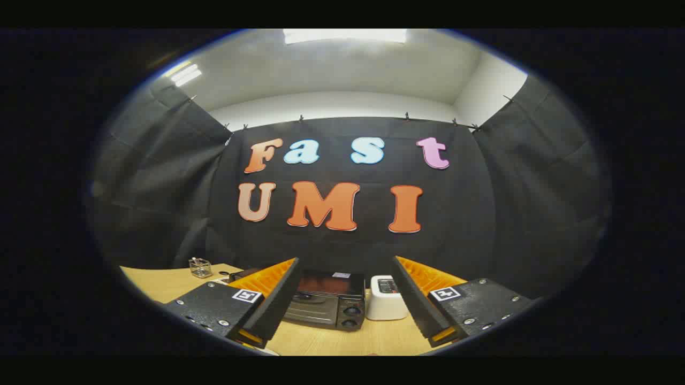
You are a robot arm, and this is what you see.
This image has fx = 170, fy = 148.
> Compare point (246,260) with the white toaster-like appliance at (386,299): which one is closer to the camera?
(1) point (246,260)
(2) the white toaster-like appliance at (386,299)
(2)
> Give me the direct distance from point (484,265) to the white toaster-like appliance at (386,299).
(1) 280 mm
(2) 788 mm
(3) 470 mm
(2)
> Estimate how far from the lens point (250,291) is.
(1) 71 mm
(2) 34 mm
(1)
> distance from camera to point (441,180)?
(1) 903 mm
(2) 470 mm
(1)
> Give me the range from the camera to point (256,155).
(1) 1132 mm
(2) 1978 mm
(1)
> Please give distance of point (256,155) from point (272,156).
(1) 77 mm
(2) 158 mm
(2)
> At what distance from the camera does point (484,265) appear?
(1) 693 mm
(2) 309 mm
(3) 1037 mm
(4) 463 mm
(1)
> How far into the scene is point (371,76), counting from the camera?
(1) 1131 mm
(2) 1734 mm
(2)
